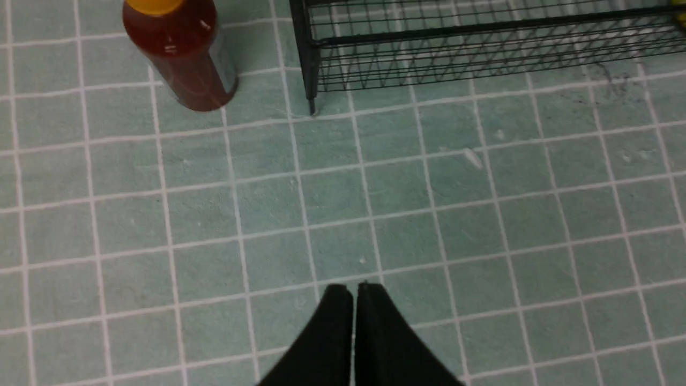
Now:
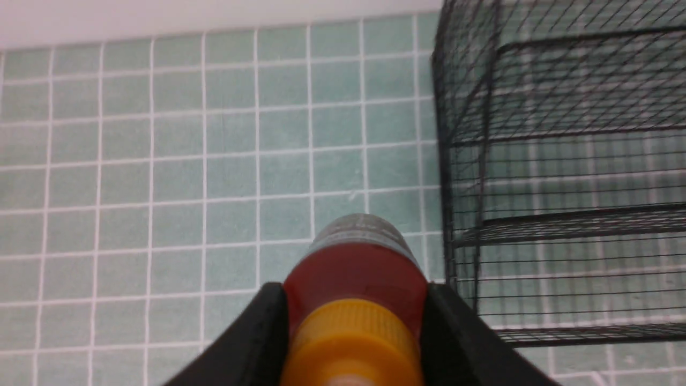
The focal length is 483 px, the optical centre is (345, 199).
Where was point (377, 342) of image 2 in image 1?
moved
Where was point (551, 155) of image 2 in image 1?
out of view
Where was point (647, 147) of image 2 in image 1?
out of view
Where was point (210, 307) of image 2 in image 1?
[24, 117]
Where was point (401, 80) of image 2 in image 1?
out of view
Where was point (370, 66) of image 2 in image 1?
out of view
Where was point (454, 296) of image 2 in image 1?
on the gripper
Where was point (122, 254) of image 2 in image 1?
out of view
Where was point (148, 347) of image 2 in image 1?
out of view
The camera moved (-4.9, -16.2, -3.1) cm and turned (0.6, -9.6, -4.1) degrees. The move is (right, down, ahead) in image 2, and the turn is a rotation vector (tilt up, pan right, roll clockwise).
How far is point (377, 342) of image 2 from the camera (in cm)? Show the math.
In image 1: it moved, so can't triangulate
Depth ≈ 9.4 cm
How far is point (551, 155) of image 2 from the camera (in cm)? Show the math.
In image 1: out of view, so can't triangulate
Depth ≈ 41.1 cm
